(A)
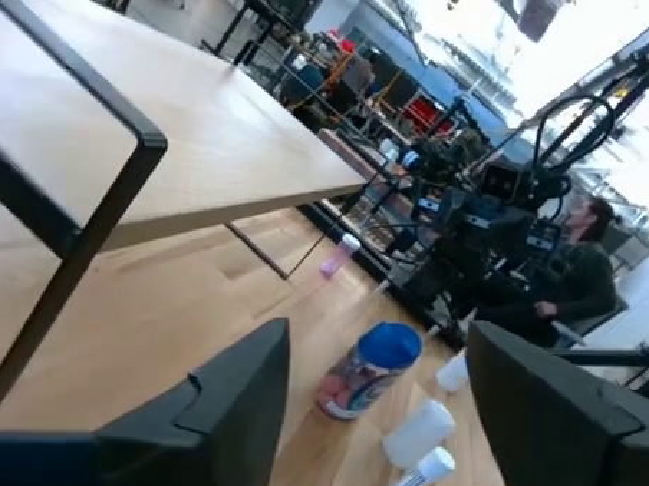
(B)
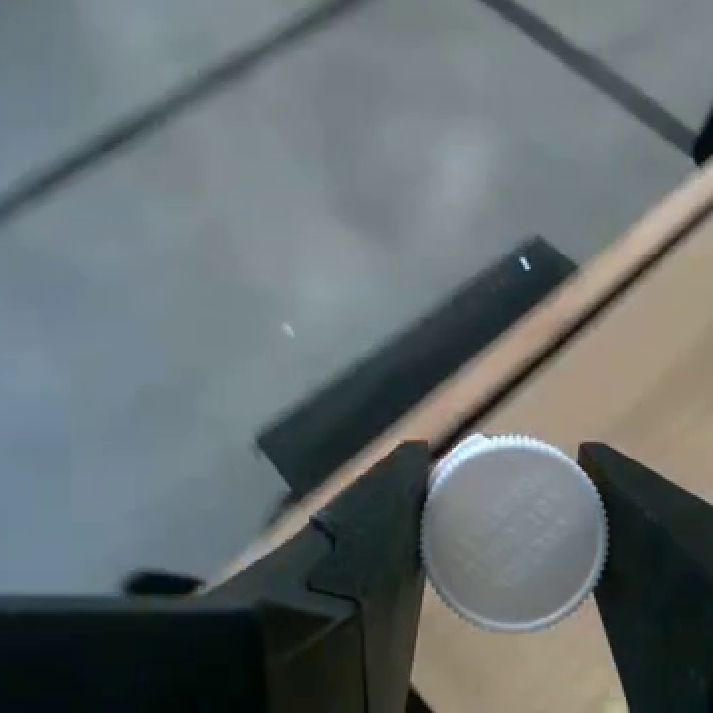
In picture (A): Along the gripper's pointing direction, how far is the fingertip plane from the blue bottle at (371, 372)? 223 mm
